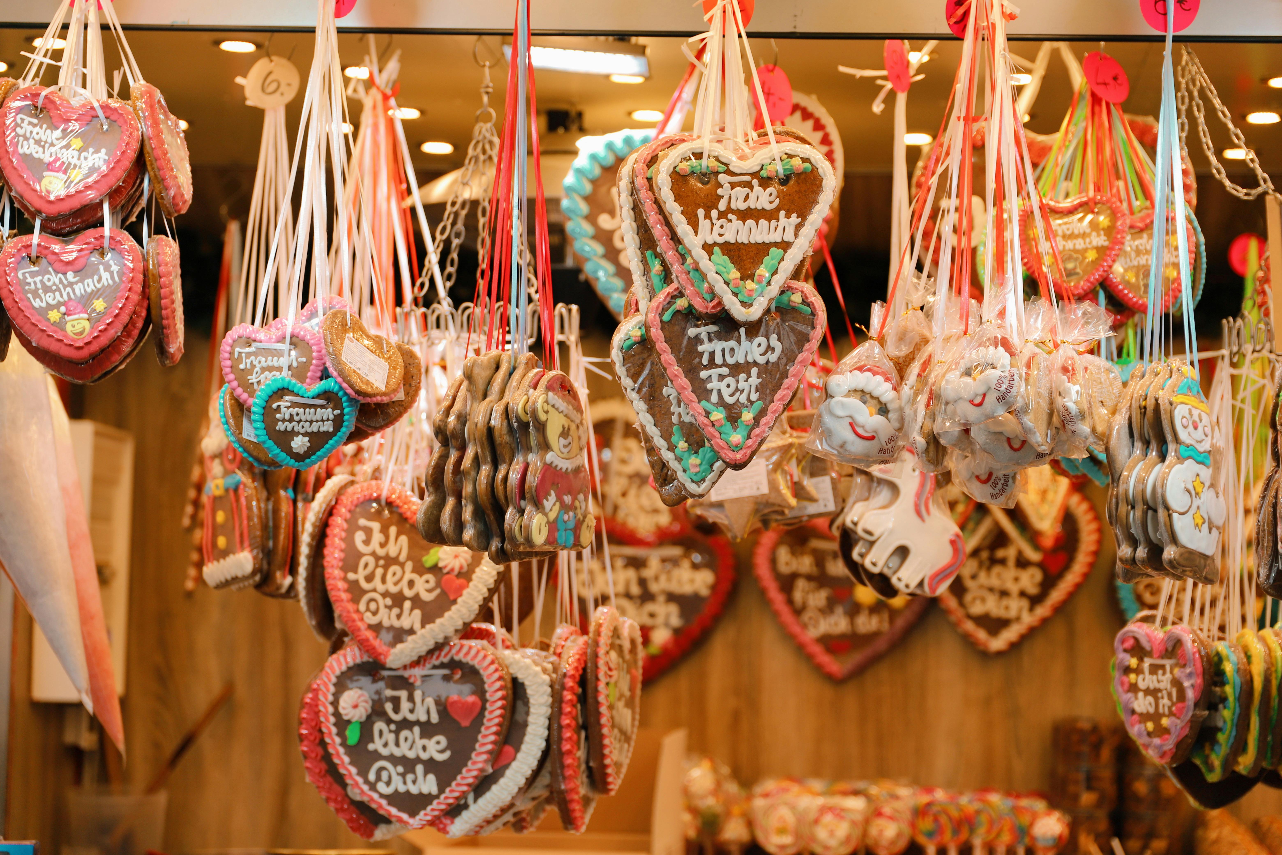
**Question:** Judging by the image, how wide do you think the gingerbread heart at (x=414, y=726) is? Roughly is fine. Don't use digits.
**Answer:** Eighteen centimetres.

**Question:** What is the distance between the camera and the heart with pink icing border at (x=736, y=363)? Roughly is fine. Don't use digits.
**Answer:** One hundred fifty-three centimetres.

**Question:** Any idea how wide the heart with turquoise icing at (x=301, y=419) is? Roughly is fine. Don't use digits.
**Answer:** Nine centimetres.

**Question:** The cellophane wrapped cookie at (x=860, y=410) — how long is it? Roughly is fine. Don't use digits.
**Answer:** Eleven centimetres.

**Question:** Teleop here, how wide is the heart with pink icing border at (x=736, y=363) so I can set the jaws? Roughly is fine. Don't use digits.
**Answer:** Fourteen centimetres.

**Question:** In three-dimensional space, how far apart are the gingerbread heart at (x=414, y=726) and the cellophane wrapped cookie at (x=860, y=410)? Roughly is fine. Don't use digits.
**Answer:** Fifty-four centimetres.

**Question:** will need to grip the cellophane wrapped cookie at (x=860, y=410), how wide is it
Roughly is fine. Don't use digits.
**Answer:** Seven centimetres.

